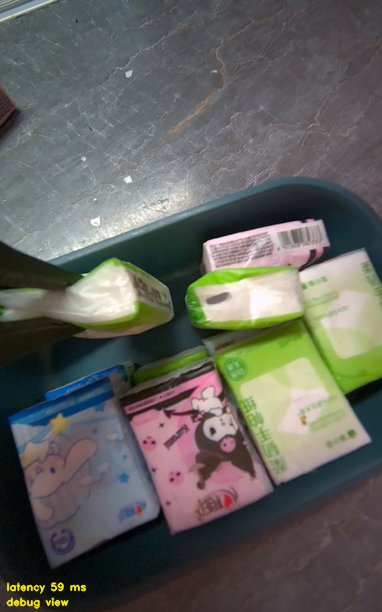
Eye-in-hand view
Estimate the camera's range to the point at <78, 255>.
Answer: 11.8 cm
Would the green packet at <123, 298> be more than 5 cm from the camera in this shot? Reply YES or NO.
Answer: YES
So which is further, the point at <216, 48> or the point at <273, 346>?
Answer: the point at <216, 48>
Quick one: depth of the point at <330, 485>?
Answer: 10.8 cm
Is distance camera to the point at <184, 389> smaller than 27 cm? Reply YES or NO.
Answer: YES
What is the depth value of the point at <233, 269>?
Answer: 11.1 cm
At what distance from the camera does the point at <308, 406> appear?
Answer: 11.6 cm
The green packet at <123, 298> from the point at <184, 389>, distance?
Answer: 6.5 cm
